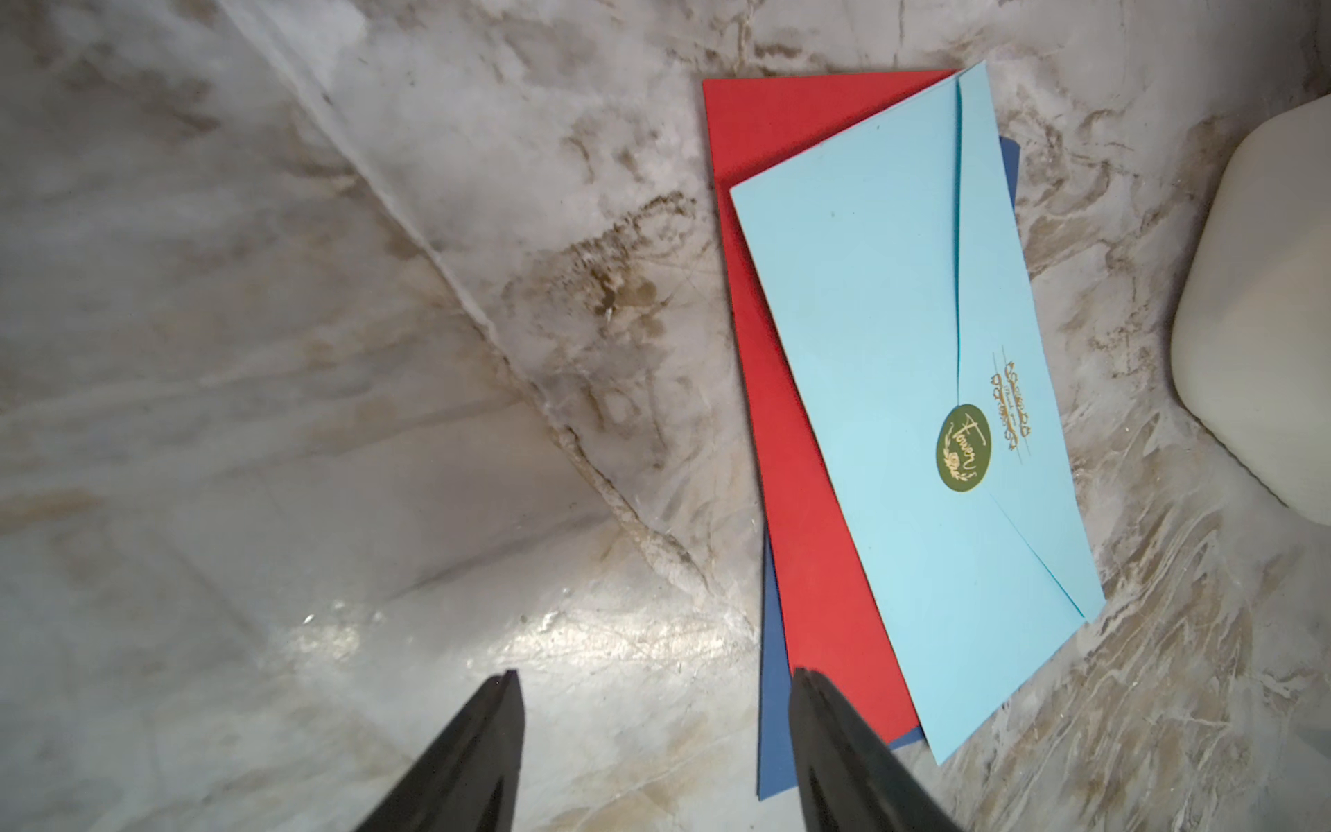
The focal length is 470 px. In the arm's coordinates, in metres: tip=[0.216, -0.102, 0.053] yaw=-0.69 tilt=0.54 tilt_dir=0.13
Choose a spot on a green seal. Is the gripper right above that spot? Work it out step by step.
Green seal: at (963, 437)
Spot straight below the gripper: (600, 603)
Gap right in the picture ≈ 0.146 m
Gap up in the picture ≈ 0.040 m
Picture right, in the arm's axes = (cos(yaw), sin(yaw)) = (cos(-0.69), sin(-0.69)) = (0.771, -0.637)
Picture up, in the arm's axes = (-sin(yaw), cos(yaw)) = (0.637, 0.771)
Move = gap right · picture right + gap up · picture up = 0.146 · (0.771, -0.637) + 0.040 · (0.637, 0.771) = (0.138, -0.062) m
Goal = tip + move = (0.216, -0.102) + (0.138, -0.062) = (0.354, -0.164) m
Distance to move = √(0.138² + (-0.062)²) = 0.151 m
Lined up (within 0.02 m)? 0.151 ≥ 0.02, so no
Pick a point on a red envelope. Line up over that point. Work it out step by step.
Red envelope: at (769, 116)
Spot straight below the gripper: (600, 603)
Gap right in the picture ≈ 0.053 m
Gap up in the picture ≈ 0.134 m
Picture right, in the arm's axes = (cos(yaw), sin(yaw)) = (cos(-0.69), sin(-0.69)) = (0.771, -0.637)
Picture up, in the arm's axes = (-sin(yaw), cos(yaw)) = (0.637, 0.771)
Move = gap right · picture right + gap up · picture up = 0.053 · (0.771, -0.637) + 0.134 · (0.637, 0.771) = (0.126, 0.070) m
Goal = tip + move = (0.216, -0.102) + (0.126, 0.070) = (0.342, -0.032) m
Distance to move = √(0.126² + 0.070²) = 0.144 m
Already lined up (within 0.02 m)? 0.144 ≥ 0.02, so no
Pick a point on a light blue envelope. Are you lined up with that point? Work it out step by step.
Light blue envelope: at (880, 227)
Spot straight below the gripper: (600, 603)
Gap right in the picture ≈ 0.099 m
Gap up in the picture ≈ 0.110 m
Picture right, in the arm's axes = (cos(yaw), sin(yaw)) = (cos(-0.69), sin(-0.69)) = (0.771, -0.637)
Picture up, in the arm's axes = (-sin(yaw), cos(yaw)) = (0.637, 0.771)
Move = gap right · picture right + gap up · picture up = 0.099 · (0.771, -0.637) + 0.110 · (0.637, 0.771) = (0.146, 0.022) m
Goal = tip + move = (0.216, -0.102) + (0.146, 0.022) = (0.362, -0.080) m
Distance to move = √(0.146² + 0.022²) = 0.148 m
Lined up (within 0.02 m)? 0.148 ≥ 0.02, so no
